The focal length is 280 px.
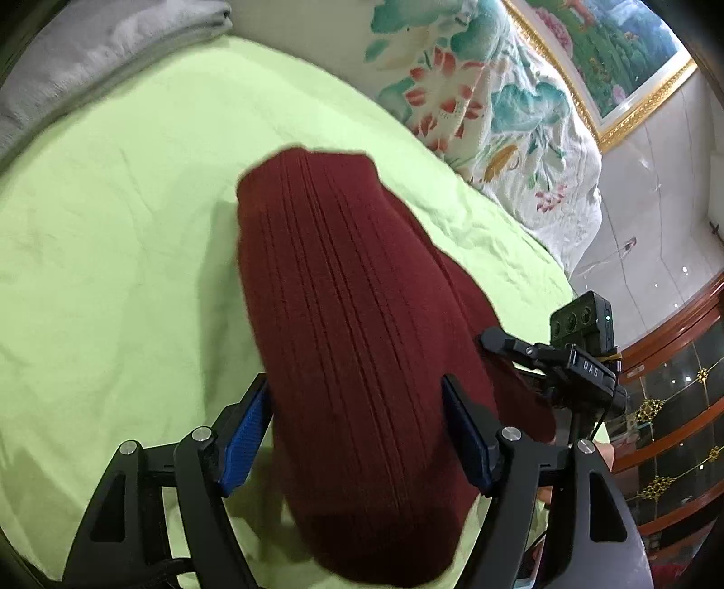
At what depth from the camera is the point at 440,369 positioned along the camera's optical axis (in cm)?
11.1

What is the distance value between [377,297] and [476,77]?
1.766ft

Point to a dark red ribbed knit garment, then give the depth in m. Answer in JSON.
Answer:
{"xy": [344, 317], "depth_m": 0.107}

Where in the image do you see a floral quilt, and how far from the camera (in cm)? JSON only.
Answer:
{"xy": [498, 104], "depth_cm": 42.0}

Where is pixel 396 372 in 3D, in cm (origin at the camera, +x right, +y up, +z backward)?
(1.5, -2.4, -10.0)

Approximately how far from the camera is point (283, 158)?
15.9 cm

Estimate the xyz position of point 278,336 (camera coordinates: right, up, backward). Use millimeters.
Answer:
(-31, -13, -109)

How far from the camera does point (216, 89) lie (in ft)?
0.733

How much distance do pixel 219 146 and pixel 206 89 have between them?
0.112m

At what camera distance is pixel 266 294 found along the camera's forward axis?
0.387ft

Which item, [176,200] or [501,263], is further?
[501,263]

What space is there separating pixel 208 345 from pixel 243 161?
0.172 meters

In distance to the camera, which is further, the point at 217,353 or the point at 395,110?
the point at 395,110

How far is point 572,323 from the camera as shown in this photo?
0.740 feet

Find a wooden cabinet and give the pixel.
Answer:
(679, 408)

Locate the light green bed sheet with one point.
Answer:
[113,227]

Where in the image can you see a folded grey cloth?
(91, 50)

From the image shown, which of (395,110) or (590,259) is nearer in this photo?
(395,110)

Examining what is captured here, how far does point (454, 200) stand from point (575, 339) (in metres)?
0.343

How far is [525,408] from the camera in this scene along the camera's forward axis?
0.627 ft

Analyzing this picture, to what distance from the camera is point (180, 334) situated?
0.429 ft

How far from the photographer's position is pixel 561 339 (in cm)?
24.1

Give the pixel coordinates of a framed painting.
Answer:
(611, 55)
